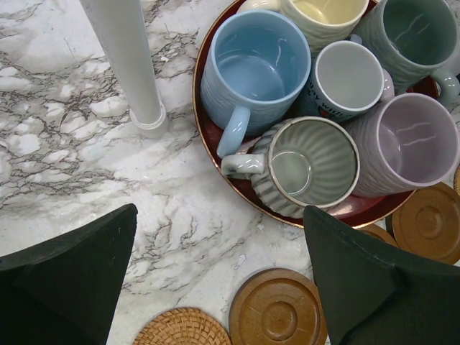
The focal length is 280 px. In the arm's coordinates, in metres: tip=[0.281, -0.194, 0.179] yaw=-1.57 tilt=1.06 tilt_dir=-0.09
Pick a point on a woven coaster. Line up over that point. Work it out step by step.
Woven coaster: pixel (181, 326)
Spot straight below the gripper: (201, 218)
Offset right in the image ≈ -0.019 m
Offset up in the image ≈ -0.110 m
Image right, in the arm's axes = (cos(yaw), sin(yaw)) = (cos(-1.57), sin(-1.57)) = (0.001, -1.000)
Image up, in the arm's axes = (-sin(yaw), cos(yaw)) = (1.000, 0.001)
Move = offset right * image right + offset up * image up = -0.019 * (0.001, -1.000) + (-0.110) * (1.000, 0.001) = (-0.110, 0.019) m
Target = tip + move = (0.281, -0.194) + (-0.110, 0.019) = (0.171, -0.175) m
Distance to move = sqrt((-0.110)^2 + 0.019^2) = 0.112 m
Lined up before moving (within 0.02 m)? 0.112 >= 0.02, so no
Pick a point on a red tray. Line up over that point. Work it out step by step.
Red tray: pixel (358, 212)
Spot straight below the gripper: (201, 218)
Offset right in the image ≈ 0.183 m
Offset up in the image ≈ 0.008 m
Image right, in the arm's axes = (cos(yaw), sin(yaw)) = (cos(-1.57), sin(-1.57)) = (0.001, -1.000)
Image up, in the arm's axes = (-sin(yaw), cos(yaw)) = (1.000, 0.001)
Move = offset right * image right + offset up * image up = 0.183 * (0.001, -1.000) + 0.008 * (1.000, 0.001) = (0.008, -0.183) m
Target = tip + move = (0.281, -0.194) + (0.008, -0.183) = (0.289, -0.377) m
Distance to move = sqrt(0.008^2 + (-0.183)^2) = 0.183 m
Lined up before moving (within 0.02 m)? 0.183 >= 0.02, so no
